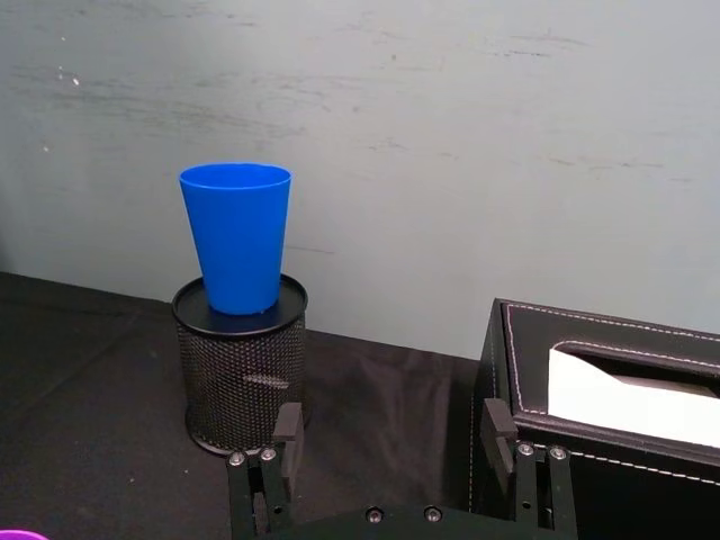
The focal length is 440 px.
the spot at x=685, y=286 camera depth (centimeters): 63.6
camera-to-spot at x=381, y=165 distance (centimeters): 65.1
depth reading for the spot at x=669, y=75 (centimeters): 53.6
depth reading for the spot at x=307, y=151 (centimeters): 66.5
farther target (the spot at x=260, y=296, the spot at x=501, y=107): spot at x=501, y=107
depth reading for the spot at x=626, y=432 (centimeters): 19.6
